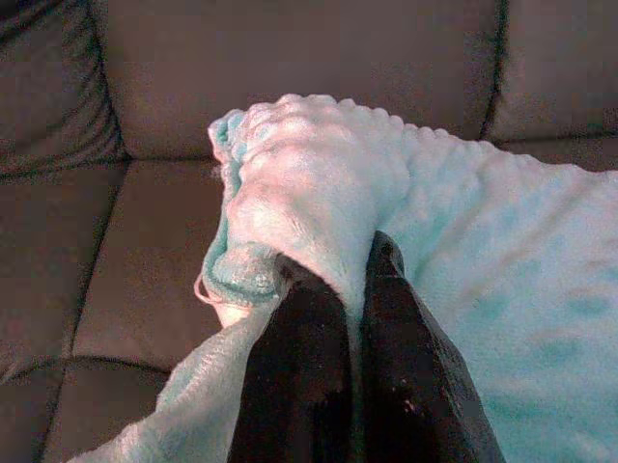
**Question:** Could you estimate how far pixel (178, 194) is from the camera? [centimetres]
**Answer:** 47.8cm

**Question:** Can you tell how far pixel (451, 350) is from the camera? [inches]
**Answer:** 2.6in

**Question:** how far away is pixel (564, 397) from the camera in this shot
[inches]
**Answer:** 3.4in

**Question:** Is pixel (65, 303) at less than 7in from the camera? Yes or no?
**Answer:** no

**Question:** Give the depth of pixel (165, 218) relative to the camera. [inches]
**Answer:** 18.1in

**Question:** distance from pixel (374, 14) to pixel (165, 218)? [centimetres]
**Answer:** 33.5cm

